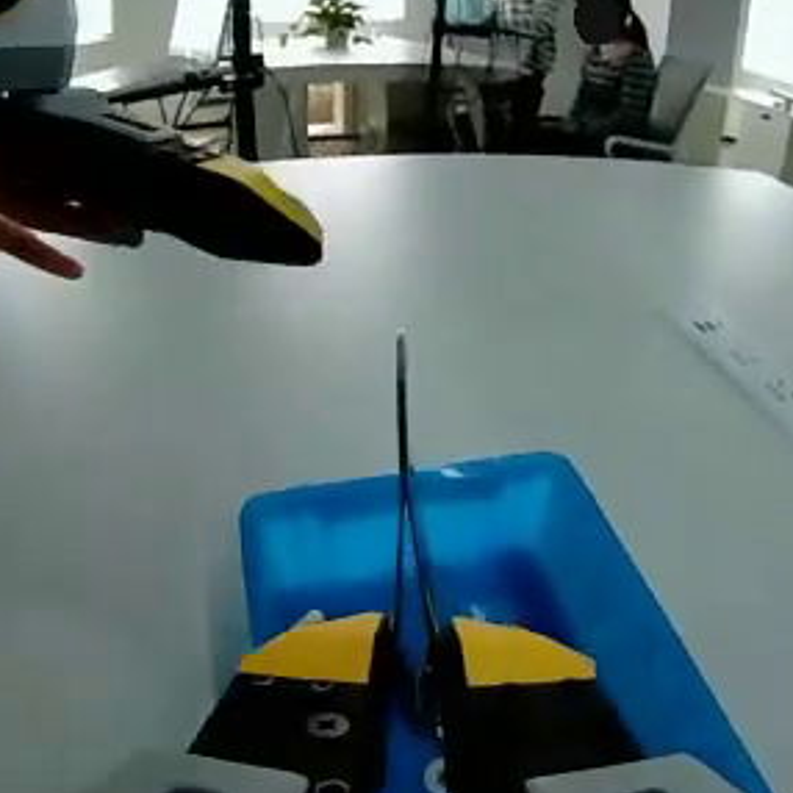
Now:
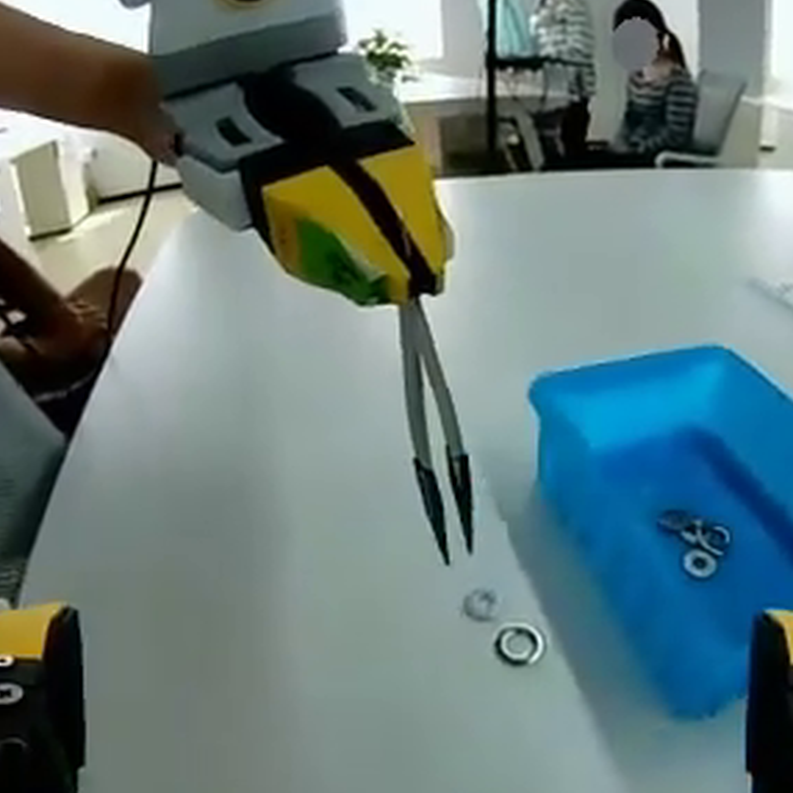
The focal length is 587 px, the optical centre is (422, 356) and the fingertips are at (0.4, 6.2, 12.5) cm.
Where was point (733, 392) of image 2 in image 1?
[563, 518]
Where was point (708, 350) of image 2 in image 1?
[536, 461]
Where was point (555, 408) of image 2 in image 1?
[265, 542]
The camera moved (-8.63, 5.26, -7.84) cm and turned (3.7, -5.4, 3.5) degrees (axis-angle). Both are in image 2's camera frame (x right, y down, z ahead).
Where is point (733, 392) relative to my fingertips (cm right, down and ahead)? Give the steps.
Match in image 1: (563, 518)
Lens distortion: significant, but it mostly cancels in the depth
With the camera's turn undone = (563, 518) rotated by (-3.7, 5.4, -3.5) degrees = (638, 554)
Parallax in y = 554 - 392 = 162 px
Pixels from centre = 554 - 356 = 198 px
Depth = (focal length * move down - pixels from centre * move ahead) / parallax = (587 * 5.26 - 198 * (-7.84)) / 162 = (3087.62 - (-1552.32)) / 162 = 4639.94 / 162 = 28.6 cm
Right of the camera ≈ 16.8 cm
Down from the camera ≈ 2.0 cm
From the fingertips = (right, down, depth) - fingertips = (16.8, 2.0, 28.6) - (0.4, 6.2, 12.5) = (16.4, -4.2, 16.1) cm
Between the fingers? no
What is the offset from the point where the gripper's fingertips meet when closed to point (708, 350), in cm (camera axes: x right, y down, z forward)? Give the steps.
Match in image 1: (536, 461)
Lens distortion: significant, but it mostly cancels in the depth
With the camera's turn undone = (536, 461) rotated by (-3.7, 5.4, -3.5) degrees = (604, 494)
Parallax in y = 494 - 350 = 144 px
Pixels from centre = 494 - 356 = 138 px
Depth = (focal length * move down - pixels from centre * move ahead) / parallax = (587 * 5.26 - 138 * (-7.84)) / 144 = (3087.62 - (-1081.92)) / 144 = 4169.54 / 144 = 29.0 cm
Right of the camera ≈ 15.4 cm
Down from the camera ≈ -0.3 cm
From the fingertips = (right, down, depth) - fingertips = (15.4, -0.3, 29.0) - (0.4, 6.2, 12.5) = (15.0, -6.5, 16.5) cm
Between the fingers? no
